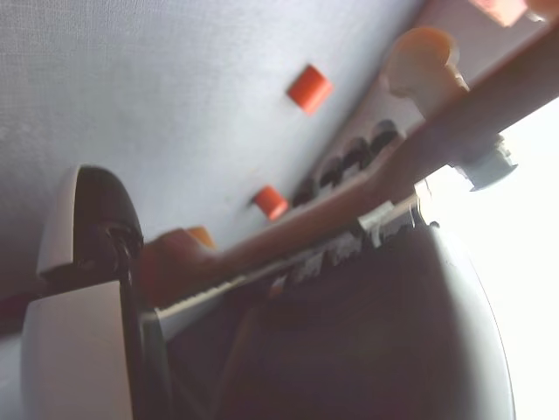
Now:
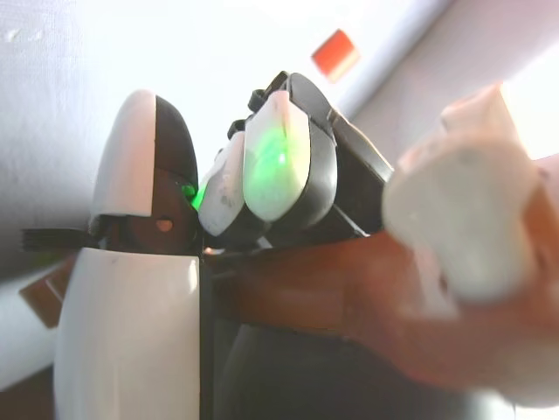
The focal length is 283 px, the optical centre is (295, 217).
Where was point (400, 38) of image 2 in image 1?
[369, 60]
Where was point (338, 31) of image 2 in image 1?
[307, 68]
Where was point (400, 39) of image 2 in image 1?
[369, 61]
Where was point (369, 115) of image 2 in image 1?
[349, 133]
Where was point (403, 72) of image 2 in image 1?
[376, 89]
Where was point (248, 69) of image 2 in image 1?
[226, 118]
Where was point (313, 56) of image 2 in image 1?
[287, 94]
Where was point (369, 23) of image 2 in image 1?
[337, 54]
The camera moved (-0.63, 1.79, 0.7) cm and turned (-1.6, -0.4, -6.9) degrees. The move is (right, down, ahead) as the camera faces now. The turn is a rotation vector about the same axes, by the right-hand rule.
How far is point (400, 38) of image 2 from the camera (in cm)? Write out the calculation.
In image 1: (369, 60)
Lens distortion: small
With the camera's turn undone = (369, 60) rotated by (1.6, 0.4, 6.9) degrees = (391, 60)
Shift in y = 60 − 38 = 22 px
Pixels from centre = 60 − 217 = -157 px
Depth = (focal length × move down − pixels from centre × move ahead) / shift = (283 × 1.79 − (-157) × 0.7) / 22 = (506.57 − (-109.9)) / 22 = 616.47 / 22 = 28.0 cm
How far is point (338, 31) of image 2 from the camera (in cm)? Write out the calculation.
In image 1: (307, 68)
Lens distortion: small
With the camera's turn undone = (307, 68) rotated by (1.6, 0.4, 6.9) degrees = (328, 60)
Shift in y = 60 − 31 = 29 px
Pixels from centre = 60 − 217 = -157 px
Depth = (focal length × move down − pixels from centre × move ahead) / shift = (283 × 1.79 − (-157) × 0.7) / 29 = (506.57 − (-109.9)) / 29 = 616.47 / 29 = 21.3 cm
